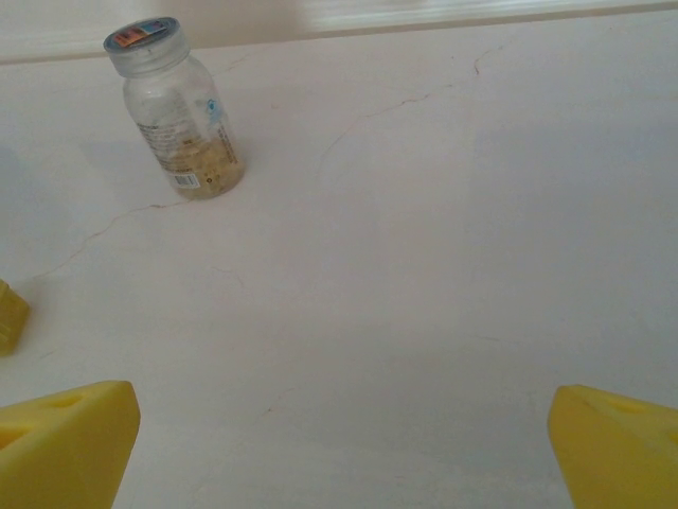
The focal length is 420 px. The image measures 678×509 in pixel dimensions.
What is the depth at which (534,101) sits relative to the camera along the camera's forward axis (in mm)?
282

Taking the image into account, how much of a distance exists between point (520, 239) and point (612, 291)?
0.05 meters

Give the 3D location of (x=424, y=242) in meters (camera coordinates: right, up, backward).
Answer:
(0.046, 0.006, -0.218)

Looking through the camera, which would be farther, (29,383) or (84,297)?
(84,297)

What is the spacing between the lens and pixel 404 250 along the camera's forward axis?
21.6 cm

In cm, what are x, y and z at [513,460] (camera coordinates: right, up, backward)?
(6.3, -7.4, -14.7)

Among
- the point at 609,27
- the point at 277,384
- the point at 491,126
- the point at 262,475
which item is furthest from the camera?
the point at 609,27

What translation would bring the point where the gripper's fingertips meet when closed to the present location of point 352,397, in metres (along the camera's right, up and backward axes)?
(0.005, -0.025, -0.077)

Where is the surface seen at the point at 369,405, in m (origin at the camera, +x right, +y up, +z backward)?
(0.013, -0.061, -0.168)

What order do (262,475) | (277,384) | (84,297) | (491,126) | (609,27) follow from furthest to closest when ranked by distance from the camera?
(609,27) > (491,126) > (84,297) > (277,384) > (262,475)

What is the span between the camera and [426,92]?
0.31 metres

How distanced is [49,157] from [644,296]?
40.7 centimetres

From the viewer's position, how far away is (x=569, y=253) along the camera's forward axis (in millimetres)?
200

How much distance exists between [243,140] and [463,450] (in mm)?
245

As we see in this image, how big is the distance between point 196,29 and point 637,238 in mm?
434

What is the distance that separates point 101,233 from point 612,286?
284 millimetres

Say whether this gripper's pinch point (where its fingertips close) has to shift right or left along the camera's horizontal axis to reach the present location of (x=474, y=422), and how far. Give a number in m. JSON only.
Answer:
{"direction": "right", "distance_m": 0.051}

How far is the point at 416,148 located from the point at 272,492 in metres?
0.21

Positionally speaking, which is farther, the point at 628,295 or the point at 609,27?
the point at 609,27

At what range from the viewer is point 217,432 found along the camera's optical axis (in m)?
0.17

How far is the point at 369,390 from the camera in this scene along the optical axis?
172 mm

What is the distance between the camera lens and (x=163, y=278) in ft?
0.75

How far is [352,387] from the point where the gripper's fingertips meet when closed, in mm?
83

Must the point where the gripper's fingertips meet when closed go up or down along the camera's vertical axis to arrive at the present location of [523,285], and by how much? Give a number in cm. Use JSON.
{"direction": "up", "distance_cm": 1.9}

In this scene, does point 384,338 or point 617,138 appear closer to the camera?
point 384,338

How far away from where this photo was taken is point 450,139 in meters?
0.27

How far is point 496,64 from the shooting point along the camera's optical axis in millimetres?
319
